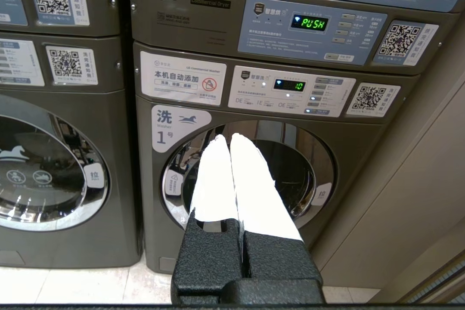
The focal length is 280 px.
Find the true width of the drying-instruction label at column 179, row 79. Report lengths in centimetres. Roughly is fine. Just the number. 10
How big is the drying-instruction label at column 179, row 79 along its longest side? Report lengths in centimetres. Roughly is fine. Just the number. 19
